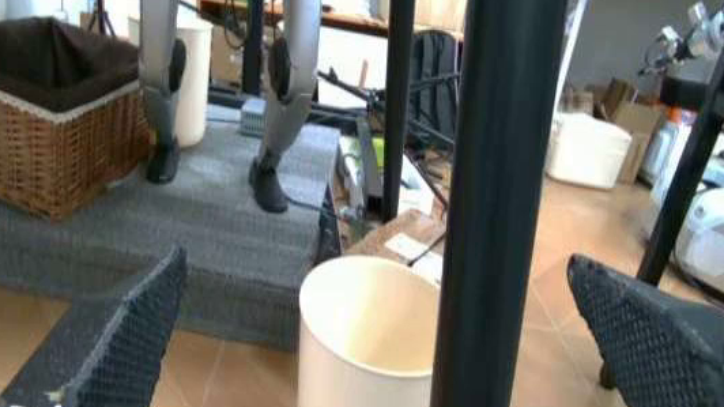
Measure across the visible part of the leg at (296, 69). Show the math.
Physical span ~ 10.5 cm
Edges: (268, 66), (315, 71)
Apparent span = sqrt((315 - 268)**2 + (71 - 66)**2) = 47 px
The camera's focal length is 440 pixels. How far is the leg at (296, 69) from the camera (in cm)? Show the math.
Depth = focal length * physical span / apparent span = 440 * 10.5 / 47 = 98.3 cm
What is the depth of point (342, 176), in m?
1.652
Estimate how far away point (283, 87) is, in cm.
93.8
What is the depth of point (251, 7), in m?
1.764
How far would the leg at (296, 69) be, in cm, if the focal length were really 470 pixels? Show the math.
Depth = focal length * physical span / apparent span = 470 * 10.5 / 47 = 105.0 cm
